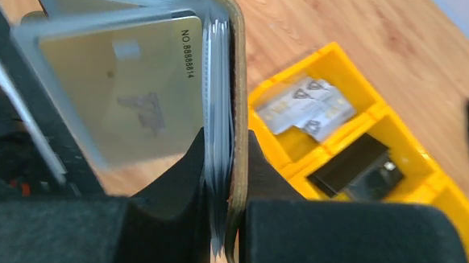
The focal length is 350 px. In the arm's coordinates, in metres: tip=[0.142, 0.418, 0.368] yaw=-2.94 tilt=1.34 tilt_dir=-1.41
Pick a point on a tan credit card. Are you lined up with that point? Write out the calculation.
Tan credit card: pixel (127, 69)
Where the gripper would land if lowered straight down: (230, 137)
Gap right in the image ~ -0.044 m
Gap up in the image ~ 0.022 m
Image right, in the arm's axes = (cos(yaw), sin(yaw)) = (cos(-2.94), sin(-2.94)) = (-0.980, -0.200)
Image up, in the arm's axes = (-sin(yaw), cos(yaw)) = (0.200, -0.980)
Move = gap right * image right + gap up * image up = -0.044 * (-0.980, -0.200) + 0.022 * (0.200, -0.980) = (0.048, -0.013) m
New position = tip + move = (0.142, 0.418) + (0.048, -0.013) = (0.190, 0.405) m
Length of the move = sqrt(0.048**2 + (-0.013)**2) = 0.050 m
Lined up (within 0.02 m)? 0.050 >= 0.02, so no
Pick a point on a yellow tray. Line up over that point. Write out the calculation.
Yellow tray: pixel (331, 65)
Where the gripper would land if lowered straight down: (230, 137)
Gap right in the image ~ 0.186 m
Gap up in the image ~ 0.224 m
Image right, in the arm's axes = (cos(yaw), sin(yaw)) = (cos(-2.94), sin(-2.94)) = (-0.980, -0.200)
Image up, in the arm's axes = (-sin(yaw), cos(yaw)) = (0.200, -0.980)
Move = gap right * image right + gap up * image up = 0.186 * (-0.980, -0.200) + 0.224 * (0.200, -0.980) = (-0.137, -0.257) m
New position = tip + move = (0.142, 0.418) + (-0.137, -0.257) = (0.005, 0.161) m
Length of the move = sqrt((-0.137)**2 + (-0.257)**2) = 0.291 m
Lined up to begin with (within 0.02 m)? 0.291 >= 0.02, so no
